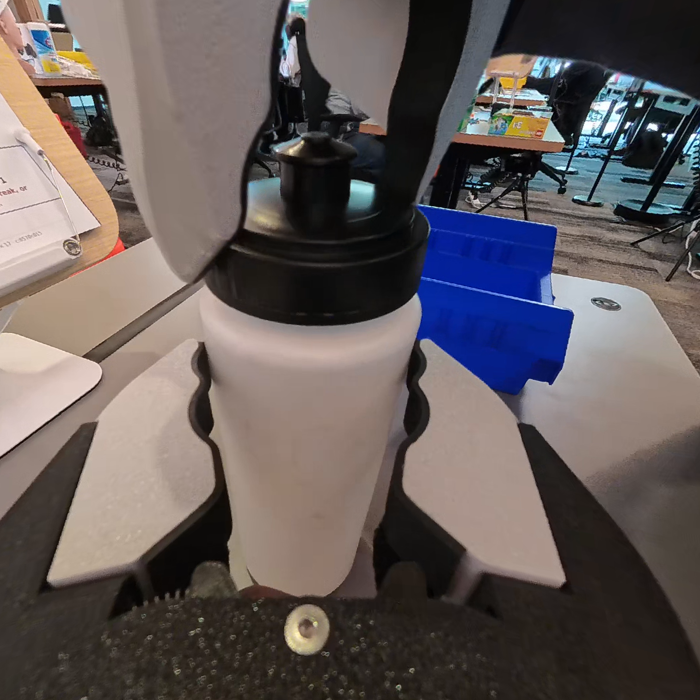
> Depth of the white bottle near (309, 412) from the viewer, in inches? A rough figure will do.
Somewhere near 4 inches.
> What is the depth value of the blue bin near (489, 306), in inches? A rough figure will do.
It's roughly 13 inches from the lens.
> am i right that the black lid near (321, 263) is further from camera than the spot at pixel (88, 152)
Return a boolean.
False
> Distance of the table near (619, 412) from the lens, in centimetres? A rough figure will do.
Somewhere near 37 centimetres.
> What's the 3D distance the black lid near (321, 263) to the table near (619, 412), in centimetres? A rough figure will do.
Around 39 centimetres.
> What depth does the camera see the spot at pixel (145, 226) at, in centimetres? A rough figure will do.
Somewhere near 239 centimetres.
